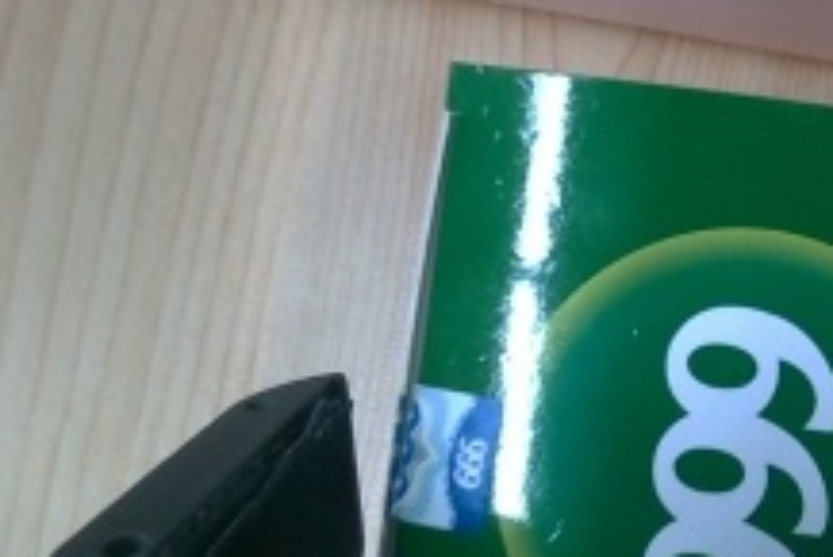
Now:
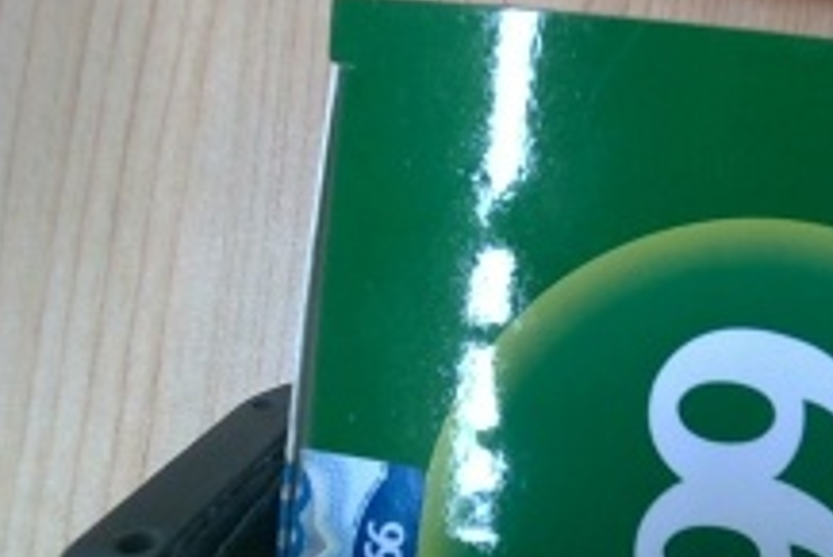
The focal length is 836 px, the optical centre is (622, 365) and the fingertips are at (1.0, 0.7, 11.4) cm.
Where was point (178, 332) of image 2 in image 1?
[272, 326]
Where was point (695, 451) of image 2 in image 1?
[699, 393]
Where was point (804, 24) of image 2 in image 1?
[803, 85]
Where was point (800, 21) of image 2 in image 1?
[801, 81]
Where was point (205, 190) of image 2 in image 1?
[300, 209]
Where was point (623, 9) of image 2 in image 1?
[653, 70]
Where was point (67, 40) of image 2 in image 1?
[194, 84]
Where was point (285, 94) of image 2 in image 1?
[370, 132]
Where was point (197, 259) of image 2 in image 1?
[291, 266]
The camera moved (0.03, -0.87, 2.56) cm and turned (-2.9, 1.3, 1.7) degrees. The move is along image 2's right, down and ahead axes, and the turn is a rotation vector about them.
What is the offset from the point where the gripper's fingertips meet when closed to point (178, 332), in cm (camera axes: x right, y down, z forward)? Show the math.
Match in image 1: (272, 326)
Lens distortion: small
Corrected for the turn = (272, 326) rotated by (2.9, -1.3, -1.7) degrees = (247, 294)
Parallax in x = 247 - 178 = 69 px
Pixels from centre = 247 - 622 = -375 px
Depth = (focal length * move right - pixels from centre * move ahead) / parallax = (836 * 0.03 - (-375) * 2.56) / 69 = (25.08 - (-960)) / 69 = 985.08 / 69 = 14.3 cm
Right of the camera = (x - centre x) * depth / focal length = (178 - 622) * 14.3 / 836 = -7.6 cm
Down from the camera = (y - centre y) * depth / focal length = (332 - 365) * 14.3 / 836 = -0.6 cm
From the fingertips = (right, down, depth) - fingertips = (-7.6, -0.6, 14.3) - (1.0, 0.7, 11.4) = (-8.6, -1.3, 2.9) cm
Between the fingers? no
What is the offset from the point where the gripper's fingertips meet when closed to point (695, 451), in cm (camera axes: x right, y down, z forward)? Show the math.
Match in image 1: (699, 393)
Lens distortion: small
Corrected for the turn = (699, 393) rotated by (2.9, -1.3, -1.7) degrees = (680, 349)
Parallax in y = 349 - 451 = -102 px
Pixels from centre = 349 - 365 = -16 px
Depth = (focal length * move down - pixels from centre * move ahead) / parallax = (836 * (-0.87) - (-16) * 2.56) / (-102) = (-727.32 - (-40.96)) / (-102) = -686.36 / (-102) = 6.7 cm
Right of the camera = (x - centre x) * depth / focal length = (695 - 622) * 6.7 / 836 = 0.6 cm
Down from the camera = (y - centre y) * depth / focal length = (451 - 365) * 6.7 / 836 = 0.7 cm
From the fingertips = (right, down, depth) - fingertips = (0.6, 0.7, 6.7) - (1.0, 0.7, 11.4) = (-0.4, 0.0, -4.7) cm
Between the fingers? maybe
